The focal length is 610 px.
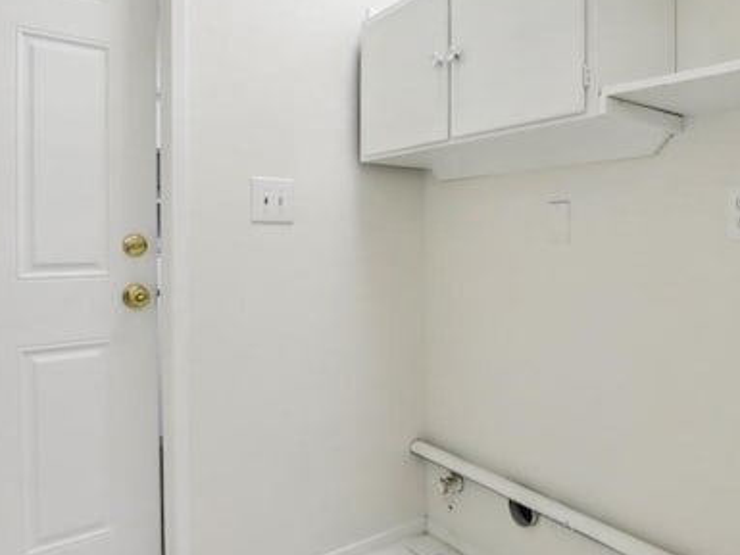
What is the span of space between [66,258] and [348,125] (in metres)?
0.86

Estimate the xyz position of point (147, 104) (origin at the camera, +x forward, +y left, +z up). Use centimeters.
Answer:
(171, 59, 47)

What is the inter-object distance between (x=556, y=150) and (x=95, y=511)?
4.92 feet

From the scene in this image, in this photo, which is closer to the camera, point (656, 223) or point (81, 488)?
point (656, 223)

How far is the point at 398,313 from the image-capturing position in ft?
6.85

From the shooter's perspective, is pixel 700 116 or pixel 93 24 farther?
pixel 93 24

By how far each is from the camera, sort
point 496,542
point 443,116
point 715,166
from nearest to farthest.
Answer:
1. point 715,166
2. point 443,116
3. point 496,542

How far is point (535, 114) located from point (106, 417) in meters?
1.33

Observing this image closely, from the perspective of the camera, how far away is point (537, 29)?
128cm

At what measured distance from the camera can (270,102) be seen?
70.4 inches

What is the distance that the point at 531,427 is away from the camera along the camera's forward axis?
68.5 inches

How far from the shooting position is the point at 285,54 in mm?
1801

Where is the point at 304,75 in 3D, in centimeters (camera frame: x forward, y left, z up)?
(184, 19, 61)

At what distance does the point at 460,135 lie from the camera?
151 cm

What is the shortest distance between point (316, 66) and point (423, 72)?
401 mm

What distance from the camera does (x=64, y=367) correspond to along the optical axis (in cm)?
165

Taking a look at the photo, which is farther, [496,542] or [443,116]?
[496,542]

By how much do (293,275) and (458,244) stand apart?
53cm

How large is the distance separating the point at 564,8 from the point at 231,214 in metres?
1.03

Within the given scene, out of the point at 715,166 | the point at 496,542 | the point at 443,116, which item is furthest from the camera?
the point at 496,542

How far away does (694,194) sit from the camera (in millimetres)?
1280

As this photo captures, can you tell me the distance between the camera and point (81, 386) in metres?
1.68

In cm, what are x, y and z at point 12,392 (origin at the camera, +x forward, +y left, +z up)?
(160, 84, -27)
